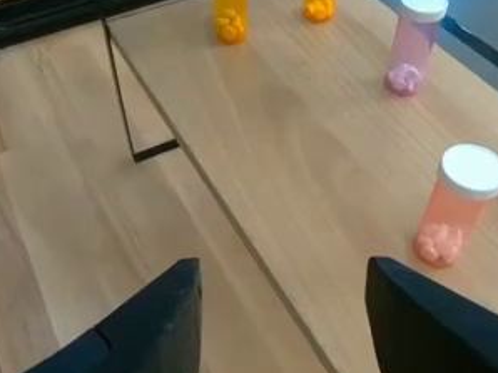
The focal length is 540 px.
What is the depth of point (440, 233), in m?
0.25
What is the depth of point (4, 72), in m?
0.60
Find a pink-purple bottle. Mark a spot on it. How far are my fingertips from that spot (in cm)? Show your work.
Where the fingertips would meet: pixel (293, 277), depth ≈ 10.9 cm
Pink-purple bottle: pixel (415, 39), depth ≈ 31.9 cm
Forward = object depth - fingertip depth = 31.9 - 10.9 = 21.0 cm
Right of the fingertips ≈ 9.2 cm
Down from the fingertips ≈ -10.5 cm
Total distance = sqrt(forward^2 + right^2 + down^2) = sqrt(21.0^2 + 9.2^2 + (-10.5)^2) = 25.2 cm
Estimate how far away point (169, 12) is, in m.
0.41
